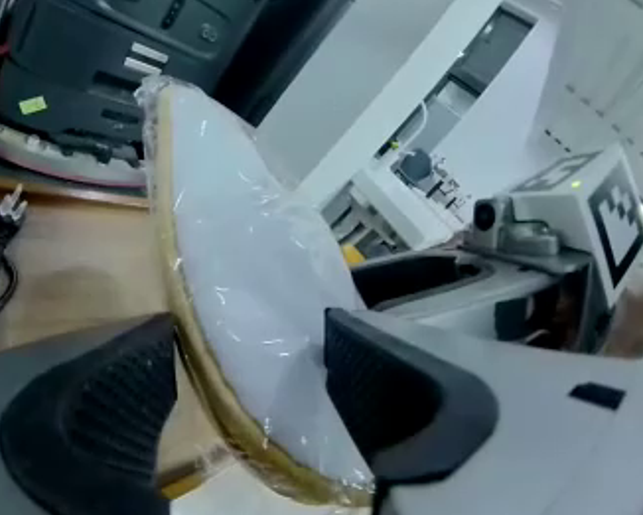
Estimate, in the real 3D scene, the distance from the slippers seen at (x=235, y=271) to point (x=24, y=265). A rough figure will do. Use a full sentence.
The estimated distance from point (x=24, y=265) to the slippers seen at (x=235, y=271) is 9 inches.
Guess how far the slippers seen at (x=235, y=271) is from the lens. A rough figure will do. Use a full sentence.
The distance between the lens and the slippers seen at (x=235, y=271) is 4 inches.
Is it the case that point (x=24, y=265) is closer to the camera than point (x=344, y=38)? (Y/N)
Y
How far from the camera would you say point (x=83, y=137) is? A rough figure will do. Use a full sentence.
Point (x=83, y=137) sits 21 inches from the camera.
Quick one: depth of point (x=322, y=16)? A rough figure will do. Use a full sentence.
From where the picture was taken, point (x=322, y=16) is about 31 inches away.
